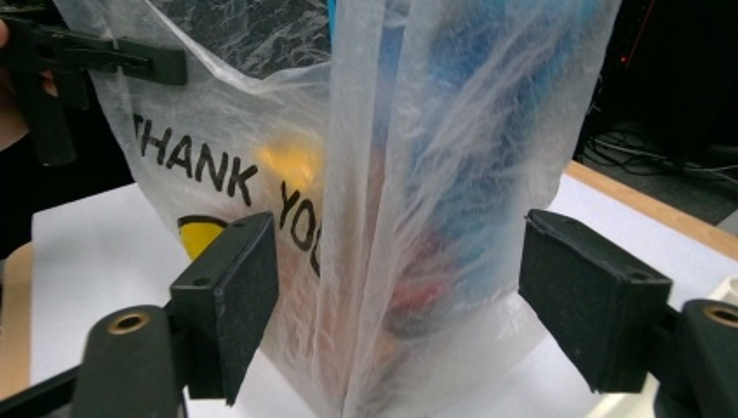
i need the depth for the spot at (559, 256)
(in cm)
8.4
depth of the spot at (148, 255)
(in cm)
34.4
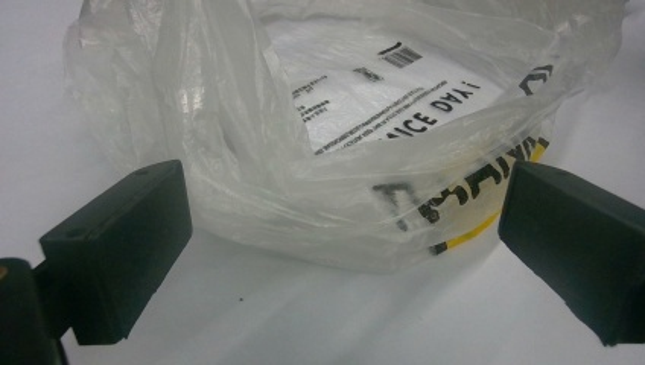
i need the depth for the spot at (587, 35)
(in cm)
25.6
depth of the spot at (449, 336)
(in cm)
13.3
